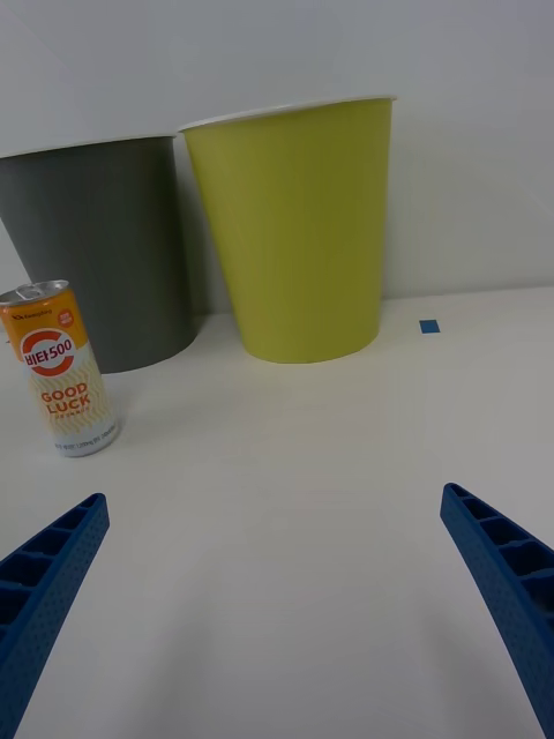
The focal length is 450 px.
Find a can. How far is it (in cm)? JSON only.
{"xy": [49, 331], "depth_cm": 31.9}
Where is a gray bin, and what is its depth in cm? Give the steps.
Pixel: (115, 226)
Endpoints: (83, 146), (107, 372)
Apparent span = sqrt((107 - 83)^2 + (372 - 146)^2) = 227 px
True span: about 23.2 cm
Distance from the camera = focal length * true span / apparent span = 450 * 23.2 / 227 = 46.0 cm
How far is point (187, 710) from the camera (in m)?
0.190
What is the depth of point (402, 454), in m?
0.320
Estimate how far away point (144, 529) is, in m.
0.288
